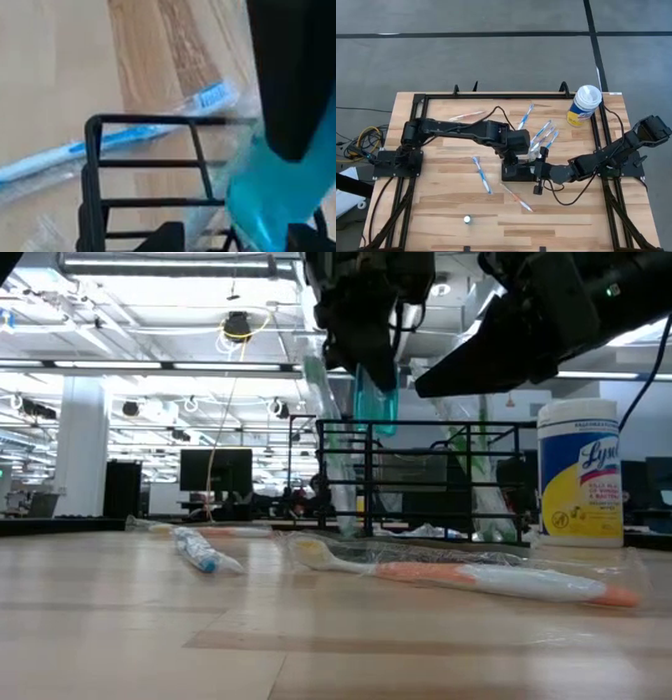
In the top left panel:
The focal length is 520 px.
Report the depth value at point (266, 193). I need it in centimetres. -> 13.2cm
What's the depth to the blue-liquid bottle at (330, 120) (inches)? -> 4.5in
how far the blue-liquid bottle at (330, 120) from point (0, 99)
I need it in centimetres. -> 26.1cm
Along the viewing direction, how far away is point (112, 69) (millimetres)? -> 377mm
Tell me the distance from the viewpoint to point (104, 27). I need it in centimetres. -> 41.8cm
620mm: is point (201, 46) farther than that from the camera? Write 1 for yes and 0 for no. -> 0
